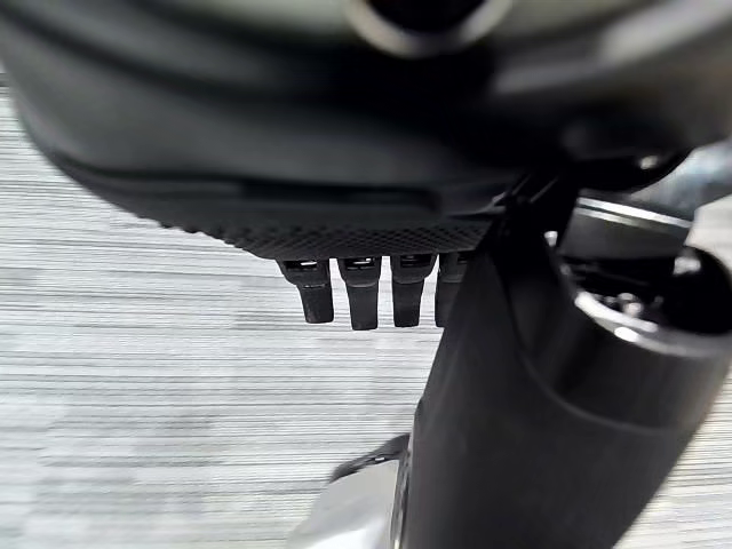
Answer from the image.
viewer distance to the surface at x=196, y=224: 6.9 cm
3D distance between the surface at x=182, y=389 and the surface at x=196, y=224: 70.4 cm
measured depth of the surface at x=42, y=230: 67.0 cm
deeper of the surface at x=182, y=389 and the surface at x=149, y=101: The surface at x=182, y=389
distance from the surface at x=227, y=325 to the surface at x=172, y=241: 20.4 cm
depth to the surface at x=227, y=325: 67.8 cm
